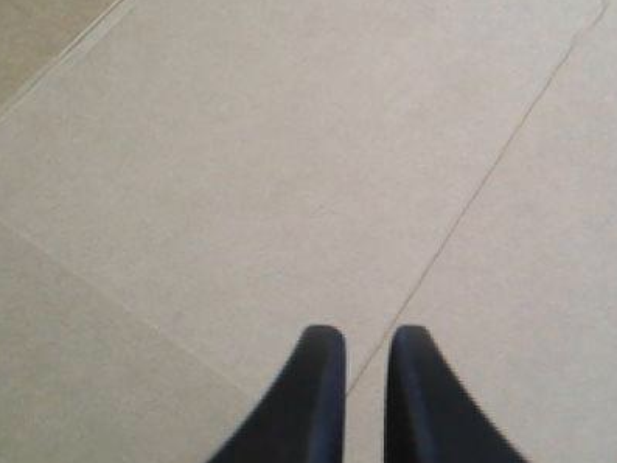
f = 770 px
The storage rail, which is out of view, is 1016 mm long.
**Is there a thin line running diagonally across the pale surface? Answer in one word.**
Yes

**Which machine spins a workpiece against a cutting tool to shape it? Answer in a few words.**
A lathe

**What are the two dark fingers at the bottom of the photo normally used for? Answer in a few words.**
Gripping and holding objects

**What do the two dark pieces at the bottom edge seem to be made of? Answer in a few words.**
Dark plastic or rubber

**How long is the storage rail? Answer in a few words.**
1016 mm

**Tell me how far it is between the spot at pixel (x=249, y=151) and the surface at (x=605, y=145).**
15.9 cm

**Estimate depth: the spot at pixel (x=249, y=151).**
33.8 cm

